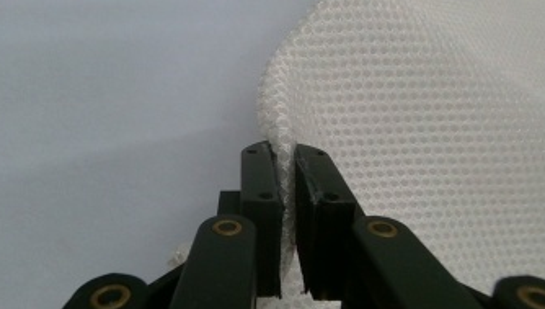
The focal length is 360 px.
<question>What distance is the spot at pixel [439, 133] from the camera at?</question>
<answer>About 17.4 centimetres from the camera.</answer>
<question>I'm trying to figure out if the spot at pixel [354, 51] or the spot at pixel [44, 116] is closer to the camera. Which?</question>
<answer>The closer one is the spot at pixel [44, 116].</answer>
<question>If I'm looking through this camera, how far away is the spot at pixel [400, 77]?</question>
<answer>17.1 centimetres.</answer>
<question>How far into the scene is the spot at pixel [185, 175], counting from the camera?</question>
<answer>13.4 centimetres or so.</answer>
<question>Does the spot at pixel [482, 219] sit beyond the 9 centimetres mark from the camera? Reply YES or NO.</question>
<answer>YES</answer>
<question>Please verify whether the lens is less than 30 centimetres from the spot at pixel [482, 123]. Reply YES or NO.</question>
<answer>YES</answer>
